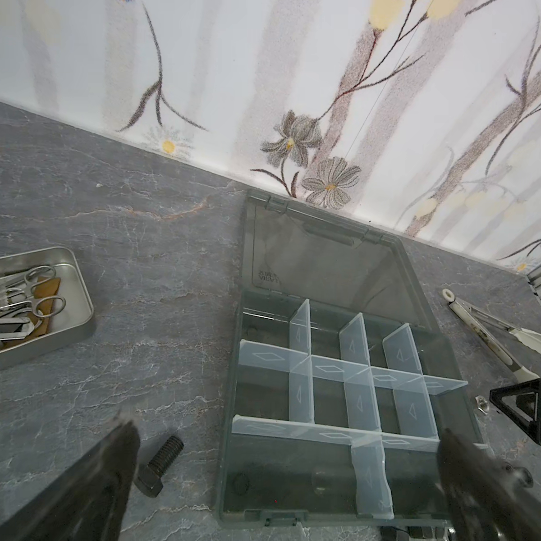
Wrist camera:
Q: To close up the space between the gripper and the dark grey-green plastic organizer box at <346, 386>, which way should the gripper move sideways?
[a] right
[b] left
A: a
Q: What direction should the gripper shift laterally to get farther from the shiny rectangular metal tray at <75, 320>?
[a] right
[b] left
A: a
